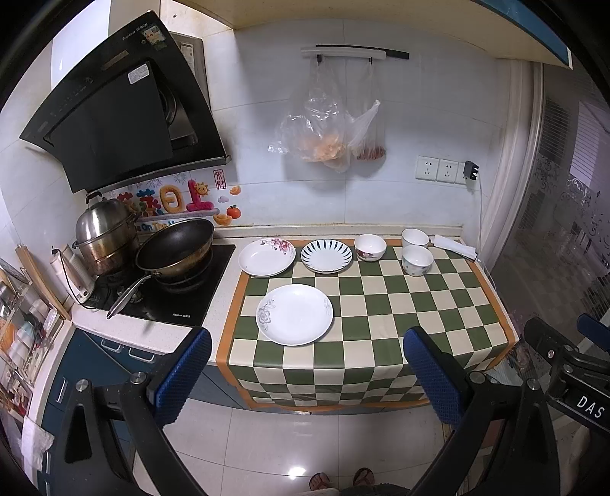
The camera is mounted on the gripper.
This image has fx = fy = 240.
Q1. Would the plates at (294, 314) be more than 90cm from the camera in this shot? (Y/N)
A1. N

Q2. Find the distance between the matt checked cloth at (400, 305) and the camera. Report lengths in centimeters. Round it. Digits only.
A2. 63

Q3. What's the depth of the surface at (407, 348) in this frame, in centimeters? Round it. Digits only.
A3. 11

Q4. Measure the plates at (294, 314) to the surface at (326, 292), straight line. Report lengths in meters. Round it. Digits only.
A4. 0.12

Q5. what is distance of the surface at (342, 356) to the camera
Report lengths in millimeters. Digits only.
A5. 530

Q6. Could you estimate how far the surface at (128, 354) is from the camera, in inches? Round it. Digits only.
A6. 24

